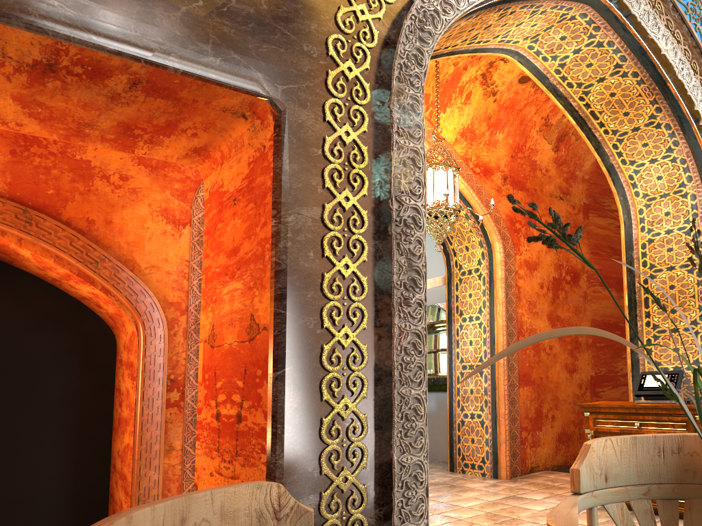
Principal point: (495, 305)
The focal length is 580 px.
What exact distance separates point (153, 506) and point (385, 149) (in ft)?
7.66

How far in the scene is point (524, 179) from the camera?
8.59 meters

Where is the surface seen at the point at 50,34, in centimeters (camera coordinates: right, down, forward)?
(-167, -101, 218)

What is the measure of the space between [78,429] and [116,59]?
4326 millimetres

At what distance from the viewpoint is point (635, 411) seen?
5.75 m

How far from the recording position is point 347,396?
283cm

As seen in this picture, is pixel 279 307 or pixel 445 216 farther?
pixel 445 216

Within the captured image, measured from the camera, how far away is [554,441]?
8.46m

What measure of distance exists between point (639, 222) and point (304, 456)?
15.5 ft

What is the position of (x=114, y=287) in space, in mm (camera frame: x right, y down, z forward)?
(-3198, -142, 4941)

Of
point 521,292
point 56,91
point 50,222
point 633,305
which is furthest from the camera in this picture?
point 521,292

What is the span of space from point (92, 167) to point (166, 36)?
10.6ft

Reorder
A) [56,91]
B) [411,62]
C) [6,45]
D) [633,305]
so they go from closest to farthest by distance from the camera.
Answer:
1. [6,45]
2. [56,91]
3. [411,62]
4. [633,305]

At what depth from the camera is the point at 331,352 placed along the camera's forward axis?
110 inches

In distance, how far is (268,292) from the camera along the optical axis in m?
2.70

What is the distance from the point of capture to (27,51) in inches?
89.2

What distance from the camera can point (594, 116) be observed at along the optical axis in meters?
5.95

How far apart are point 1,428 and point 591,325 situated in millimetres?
7241

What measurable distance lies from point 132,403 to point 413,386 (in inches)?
133

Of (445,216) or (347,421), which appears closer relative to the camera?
(347,421)

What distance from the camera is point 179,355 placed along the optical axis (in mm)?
5264

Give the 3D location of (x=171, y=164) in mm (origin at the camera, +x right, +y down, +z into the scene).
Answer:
(-2970, -1291, 5377)

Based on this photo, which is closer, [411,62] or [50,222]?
[411,62]
